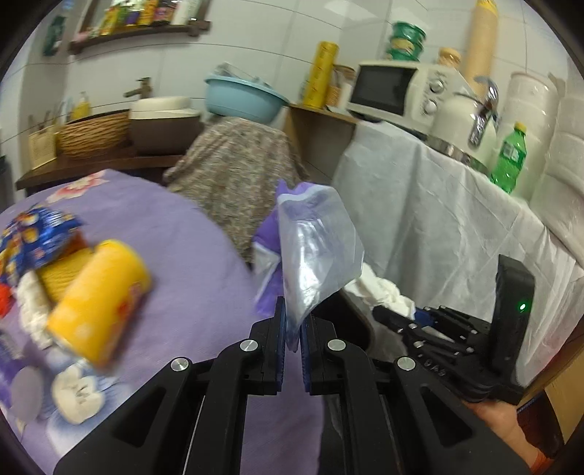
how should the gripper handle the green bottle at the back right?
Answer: Grip the body gently, keep it upright.
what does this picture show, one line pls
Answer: A cluttered kitchen-like room with cloth-covered tables, seen past black gripper jaws with a thin, pale crinkled item near their tips.
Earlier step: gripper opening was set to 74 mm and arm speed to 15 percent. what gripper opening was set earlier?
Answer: The gripper opening was set to 74 mm.
How much distance separates the camera from the table near (190,256) in centimeters?
Answer: 25.8
How far is the spot at pixel (267,337) from me, looking through this camera in centimeters?
Answer: 8.2
How far apart are the spot at pixel (267,337) and the spot at pixel (341,310) in real space, point to point in centimeters?
Answer: 48.0
If you measured from the camera, how much farther would the spot at pixel (317,121) be than the spot at pixel (341,310) in centimeters?
Answer: 59.6
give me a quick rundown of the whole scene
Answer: A table with a purple cloth fills the left side, with a yellow cylindrical container and a shiny blue packet on it. Behind it are a basket, a blue basin and a white microwave against a tiled wall. Black gripper jaws are in the foreground, and another black device is on the right.
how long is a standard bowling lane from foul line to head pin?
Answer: It's 60 feet, about 18.3 m, from the foul line to the head pin.
